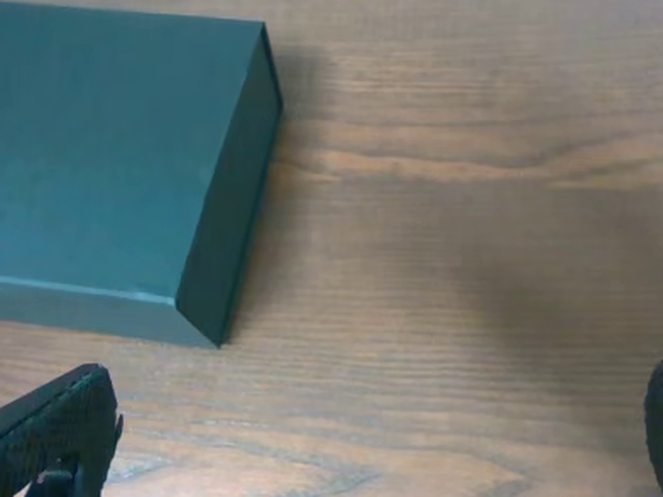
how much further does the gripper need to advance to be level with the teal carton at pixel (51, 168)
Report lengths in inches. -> ~7.4 inches
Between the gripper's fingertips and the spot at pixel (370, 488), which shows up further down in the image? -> The spot at pixel (370, 488)
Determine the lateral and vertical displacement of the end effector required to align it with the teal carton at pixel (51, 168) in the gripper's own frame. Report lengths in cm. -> Left by 16.4 centimetres and down by 2.7 centimetres
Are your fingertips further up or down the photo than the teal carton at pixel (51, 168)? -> Down
